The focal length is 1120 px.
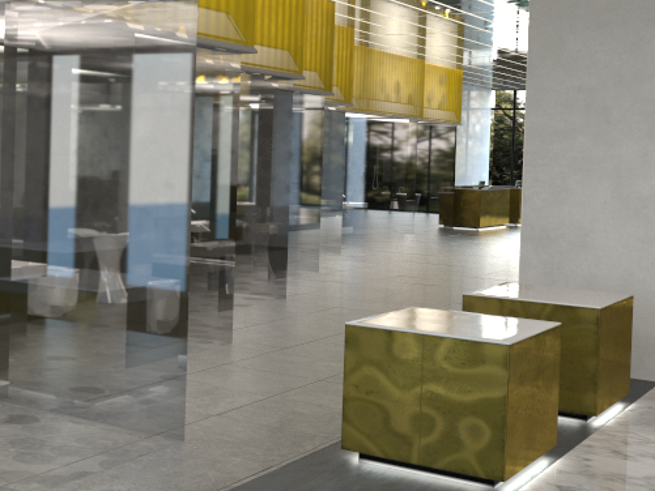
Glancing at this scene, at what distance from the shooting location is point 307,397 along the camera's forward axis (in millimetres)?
12145

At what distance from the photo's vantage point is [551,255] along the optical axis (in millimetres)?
15158

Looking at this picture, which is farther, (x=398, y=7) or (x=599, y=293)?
(x=398, y=7)

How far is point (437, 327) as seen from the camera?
9748 millimetres

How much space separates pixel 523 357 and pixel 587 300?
9.93 ft

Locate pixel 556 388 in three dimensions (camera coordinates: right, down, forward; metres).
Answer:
(1.83, 1.19, 10.50)

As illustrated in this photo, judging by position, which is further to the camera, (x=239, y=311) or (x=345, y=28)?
(x=345, y=28)

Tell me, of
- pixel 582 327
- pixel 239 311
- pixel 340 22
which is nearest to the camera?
pixel 582 327

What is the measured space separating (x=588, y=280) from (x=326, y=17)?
11.3 metres

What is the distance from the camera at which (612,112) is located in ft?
48.5

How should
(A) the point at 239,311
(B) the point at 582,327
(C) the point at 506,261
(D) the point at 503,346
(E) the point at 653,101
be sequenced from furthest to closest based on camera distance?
(C) the point at 506,261 > (A) the point at 239,311 > (E) the point at 653,101 > (B) the point at 582,327 > (D) the point at 503,346

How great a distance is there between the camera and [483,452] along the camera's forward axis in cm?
928

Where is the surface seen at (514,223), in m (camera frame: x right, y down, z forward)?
(7.25, -0.96, 49.75)

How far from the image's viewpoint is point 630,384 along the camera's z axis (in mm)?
14460

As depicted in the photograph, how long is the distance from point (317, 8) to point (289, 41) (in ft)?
16.1

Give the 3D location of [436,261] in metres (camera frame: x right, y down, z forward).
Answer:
(2.51, 0.37, 29.69)

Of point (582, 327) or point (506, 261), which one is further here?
point (506, 261)

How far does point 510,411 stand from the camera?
9273 millimetres

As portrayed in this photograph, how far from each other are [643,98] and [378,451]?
6.88 metres

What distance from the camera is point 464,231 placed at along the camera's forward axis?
43.2 metres

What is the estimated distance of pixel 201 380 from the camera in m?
12.5

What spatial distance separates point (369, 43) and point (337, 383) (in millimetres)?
22400

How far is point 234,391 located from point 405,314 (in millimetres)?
2543
